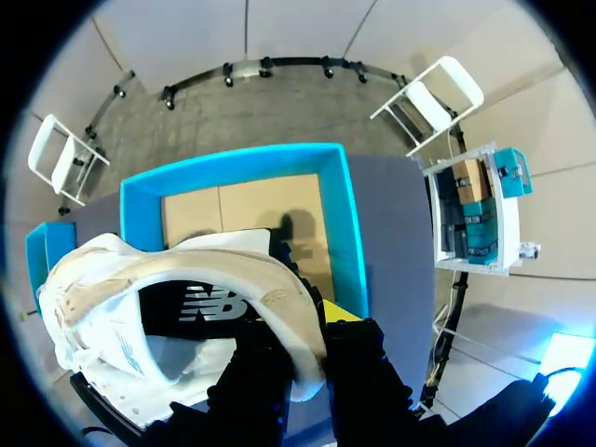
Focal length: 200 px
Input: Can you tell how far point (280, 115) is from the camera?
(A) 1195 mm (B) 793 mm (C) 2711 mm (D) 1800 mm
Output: A
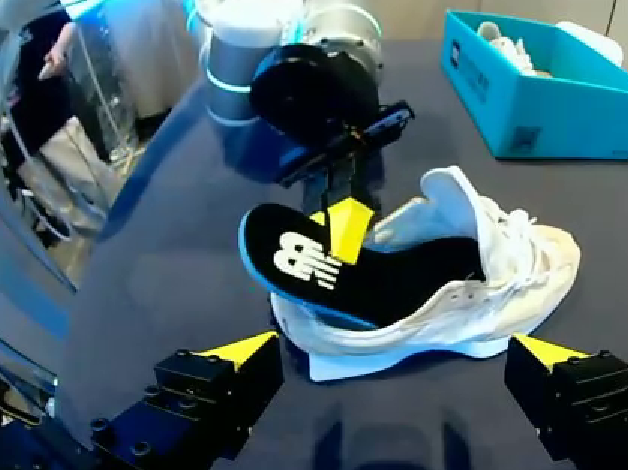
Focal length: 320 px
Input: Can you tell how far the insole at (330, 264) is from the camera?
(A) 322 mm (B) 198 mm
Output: B
